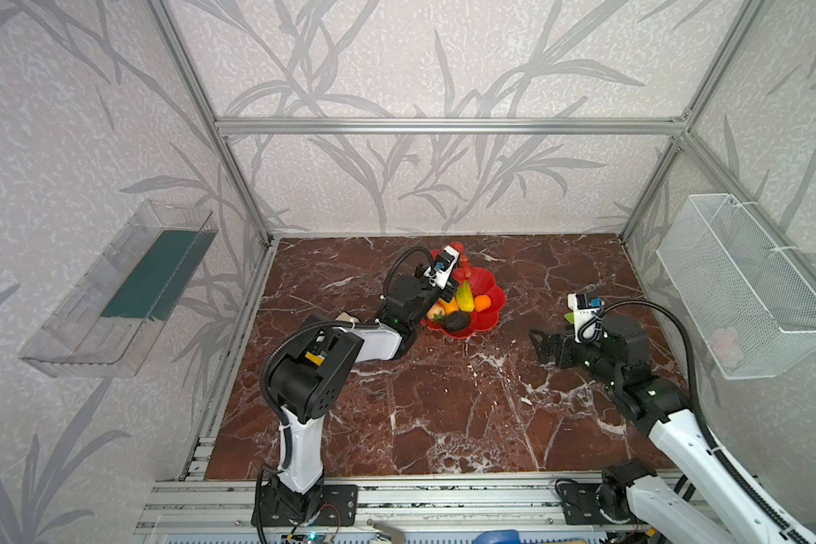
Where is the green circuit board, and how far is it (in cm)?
(312, 543), 72.8 cm
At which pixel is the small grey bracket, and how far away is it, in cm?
(385, 538), 71.7 cm
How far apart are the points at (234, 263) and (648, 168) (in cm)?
123.4
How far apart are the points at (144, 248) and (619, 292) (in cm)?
118.3
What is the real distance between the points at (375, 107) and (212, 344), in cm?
74.8
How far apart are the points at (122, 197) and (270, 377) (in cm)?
48.4
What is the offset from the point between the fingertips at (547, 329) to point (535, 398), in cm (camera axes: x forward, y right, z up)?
9.4, 0.1, -17.9
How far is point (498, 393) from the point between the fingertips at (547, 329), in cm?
21.7
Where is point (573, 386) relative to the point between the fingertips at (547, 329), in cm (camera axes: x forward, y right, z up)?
11.8, 10.1, -15.8
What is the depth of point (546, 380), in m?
0.929
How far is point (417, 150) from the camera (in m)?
1.045
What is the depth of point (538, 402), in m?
0.896
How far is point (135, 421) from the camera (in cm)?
73.7
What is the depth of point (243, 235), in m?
1.150
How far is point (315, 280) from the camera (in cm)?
112.8
